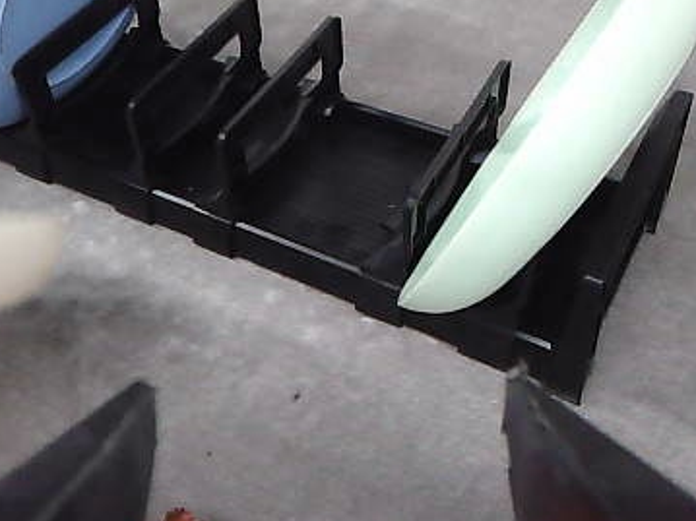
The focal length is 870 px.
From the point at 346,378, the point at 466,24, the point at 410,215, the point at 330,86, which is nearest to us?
the point at 410,215

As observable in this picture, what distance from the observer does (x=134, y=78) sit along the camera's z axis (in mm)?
504

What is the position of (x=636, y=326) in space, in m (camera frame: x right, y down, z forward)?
(0.127, 0.029, 0.394)

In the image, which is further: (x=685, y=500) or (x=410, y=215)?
(x=410, y=215)

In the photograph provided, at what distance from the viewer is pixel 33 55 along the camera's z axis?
42.2 centimetres

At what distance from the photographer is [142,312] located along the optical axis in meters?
0.42

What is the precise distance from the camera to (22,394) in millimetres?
392

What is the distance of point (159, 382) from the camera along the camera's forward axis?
39.1 centimetres

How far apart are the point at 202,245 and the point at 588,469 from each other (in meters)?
0.36

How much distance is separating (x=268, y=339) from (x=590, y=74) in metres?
0.20

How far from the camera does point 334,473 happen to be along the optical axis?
1.177 feet

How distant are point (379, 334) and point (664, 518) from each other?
1.028 feet

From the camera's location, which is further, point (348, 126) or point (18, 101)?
point (348, 126)

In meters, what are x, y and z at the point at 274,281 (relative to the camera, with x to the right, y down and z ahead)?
(-0.036, 0.010, 0.424)

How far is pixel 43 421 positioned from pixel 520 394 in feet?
1.01

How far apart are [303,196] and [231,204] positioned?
51 millimetres

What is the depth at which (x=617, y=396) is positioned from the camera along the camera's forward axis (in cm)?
37.3

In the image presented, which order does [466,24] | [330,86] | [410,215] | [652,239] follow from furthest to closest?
[466,24] → [330,86] → [652,239] → [410,215]

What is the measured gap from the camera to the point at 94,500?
9.7cm

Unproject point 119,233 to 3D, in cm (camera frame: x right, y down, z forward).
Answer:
(-11.8, -1.4, 45.1)

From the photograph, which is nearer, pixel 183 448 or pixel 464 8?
pixel 183 448

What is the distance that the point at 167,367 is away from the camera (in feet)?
1.30

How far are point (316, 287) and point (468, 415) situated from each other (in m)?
0.10
